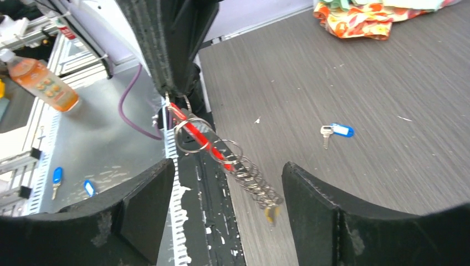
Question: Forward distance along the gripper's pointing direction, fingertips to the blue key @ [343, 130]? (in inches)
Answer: About 9.3 in, forward only.

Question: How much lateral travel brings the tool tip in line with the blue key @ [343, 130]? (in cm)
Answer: I'd say 22.8 cm right.

